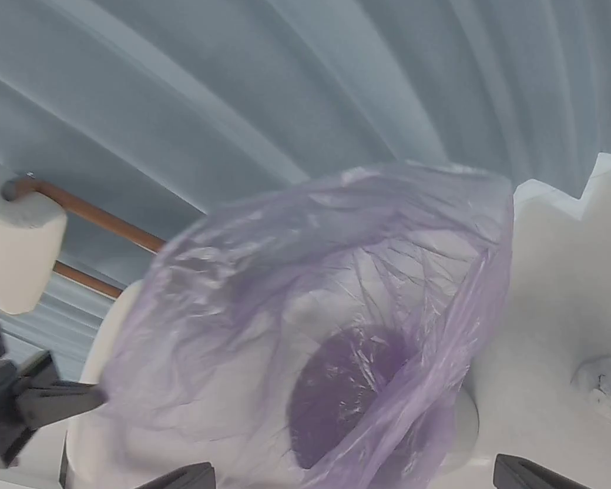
What is the depth value of the spot at (603,449), in cm? Use a full sentence.

The spot at (603,449) lies at roughly 22.0 cm from the camera.

Can you see whether the spot at (116,116) or the spot at (580,80) is farther from the camera? Use a full sentence.

Out of the spot at (116,116) and the spot at (580,80), the one further from the camera is the spot at (116,116).

From the camera, how far is the spot at (601,256), in cm? Use a full sentence.

The distance between the camera and the spot at (601,256) comes out to 36.3 cm.

What distance is the spot at (522,401) from the camera at, in cm? Use a full sentence.

The estimated depth of the spot at (522,401) from the camera is 34.2 cm.

Need the closer of the spot at (462,479) and the spot at (537,99) to the camera. Use a full sentence.

Of the spot at (462,479) and the spot at (537,99), the camera is closer to the spot at (462,479).

How far off is the spot at (603,449) from the spot at (116,116), in cm? Use a full sentence.

Going straight from the spot at (116,116) to the spot at (603,449) covers 86.9 cm.

If I drew a straight line from the spot at (537,99) to the spot at (601,256), how long would it be, in cm? Use a full sentence.

The Euclidean distance from the spot at (537,99) to the spot at (601,256) measures 28.1 cm.

What's the as-the-crow-flies distance from the spot at (580,80) to the spot at (462,479), in cm? Use a full sentence.

The direct distance between the spot at (580,80) and the spot at (462,479) works out to 62.4 cm.

